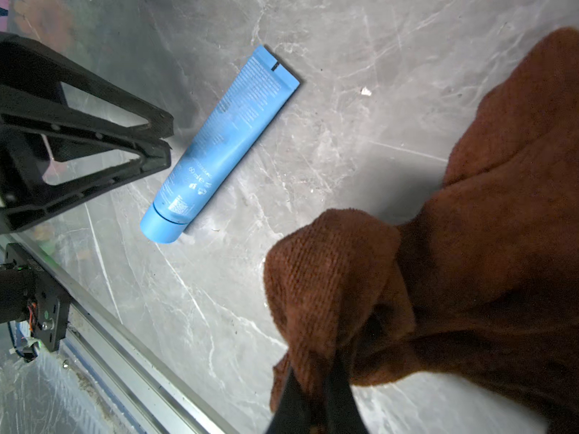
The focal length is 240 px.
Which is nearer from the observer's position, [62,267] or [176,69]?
[176,69]

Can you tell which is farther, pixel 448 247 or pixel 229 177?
pixel 229 177

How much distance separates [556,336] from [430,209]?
6.0 cm

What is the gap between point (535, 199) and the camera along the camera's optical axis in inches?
3.14

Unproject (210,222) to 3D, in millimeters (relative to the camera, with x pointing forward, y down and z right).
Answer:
(196, 4, -61)

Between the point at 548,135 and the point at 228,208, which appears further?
the point at 228,208

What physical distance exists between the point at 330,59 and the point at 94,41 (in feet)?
0.999

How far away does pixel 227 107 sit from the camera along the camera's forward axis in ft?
0.543

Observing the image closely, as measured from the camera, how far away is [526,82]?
0.280 feet

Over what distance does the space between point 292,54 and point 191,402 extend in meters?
0.259

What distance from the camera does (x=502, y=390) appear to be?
0.094m

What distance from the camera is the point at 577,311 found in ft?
0.250

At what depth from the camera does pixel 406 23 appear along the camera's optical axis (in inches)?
4.71

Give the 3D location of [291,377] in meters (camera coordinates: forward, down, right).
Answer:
(0.072, 0.044, 0.001)

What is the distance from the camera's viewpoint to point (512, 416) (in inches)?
3.97

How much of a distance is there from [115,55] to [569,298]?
386 millimetres

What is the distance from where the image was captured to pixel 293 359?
0.218 ft

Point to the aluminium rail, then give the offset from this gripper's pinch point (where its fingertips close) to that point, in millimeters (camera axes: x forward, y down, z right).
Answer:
[120, 349], offset (169, 78, -179)

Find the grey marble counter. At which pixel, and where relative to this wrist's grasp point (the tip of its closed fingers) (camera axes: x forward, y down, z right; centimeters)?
[308, 180], offset (5.5, -7.0, 0.5)
